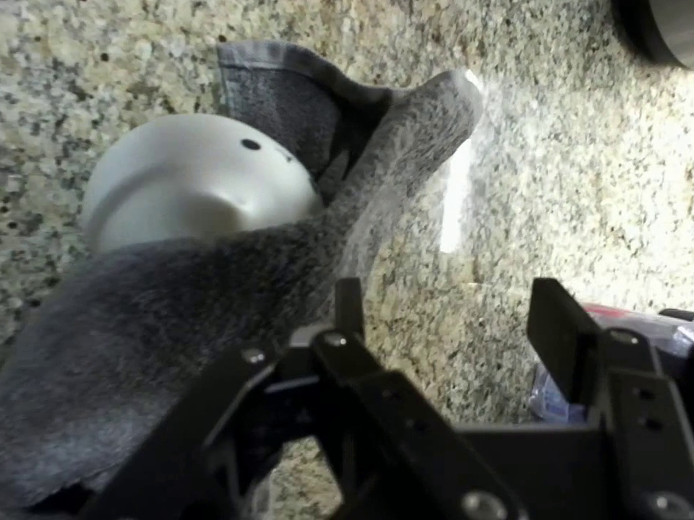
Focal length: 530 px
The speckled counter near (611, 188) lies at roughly 60 centimeters from the camera.
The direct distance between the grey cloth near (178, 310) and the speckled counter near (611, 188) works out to 54 centimeters.
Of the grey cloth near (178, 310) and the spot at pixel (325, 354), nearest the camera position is the spot at pixel (325, 354).
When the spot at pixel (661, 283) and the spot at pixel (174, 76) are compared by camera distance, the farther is the spot at pixel (661, 283).
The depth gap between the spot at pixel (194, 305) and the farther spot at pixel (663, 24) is 32 centimeters.
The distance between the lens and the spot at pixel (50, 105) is 30 centimeters.
